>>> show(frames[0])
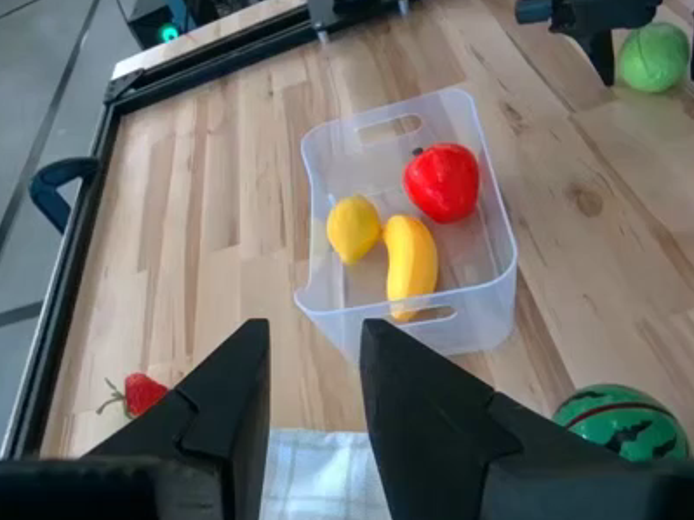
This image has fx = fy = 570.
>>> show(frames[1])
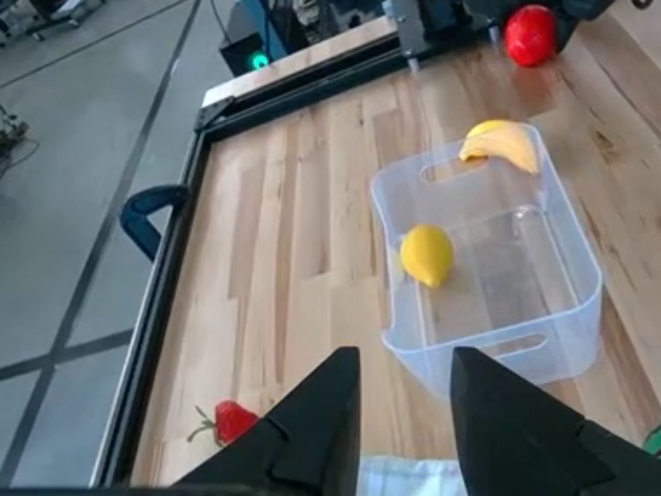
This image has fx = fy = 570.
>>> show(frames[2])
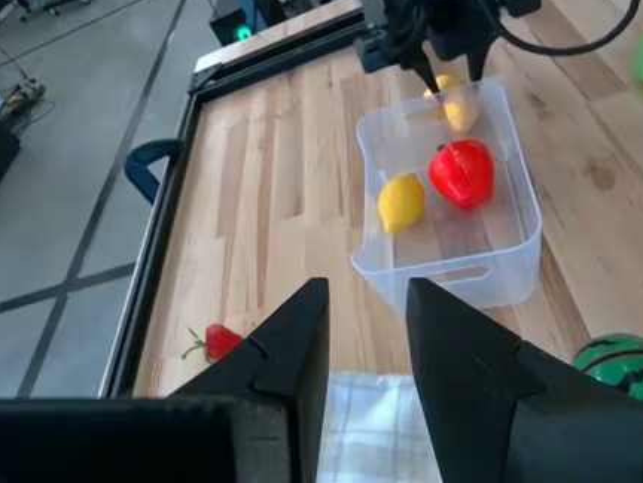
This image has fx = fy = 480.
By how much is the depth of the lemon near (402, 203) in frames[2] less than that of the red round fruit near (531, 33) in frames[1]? 15.3 centimeters.
